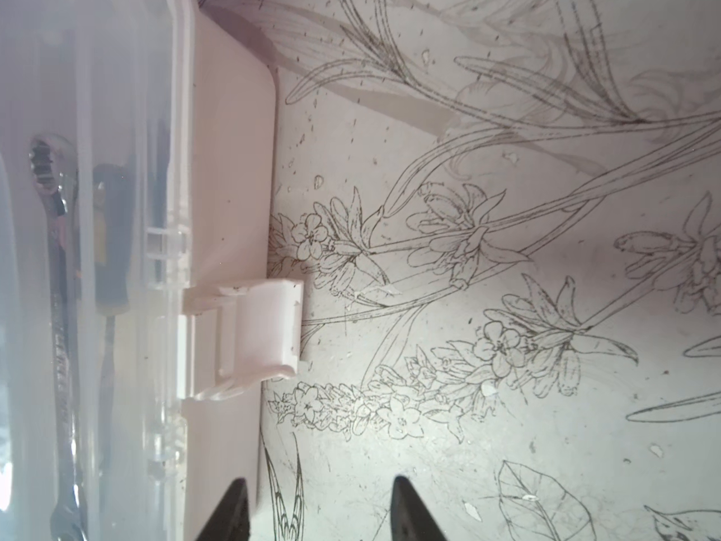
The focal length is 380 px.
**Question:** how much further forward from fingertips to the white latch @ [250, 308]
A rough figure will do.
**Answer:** 9 cm

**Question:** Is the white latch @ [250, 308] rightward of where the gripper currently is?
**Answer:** no

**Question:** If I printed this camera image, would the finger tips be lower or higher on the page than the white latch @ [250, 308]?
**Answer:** lower

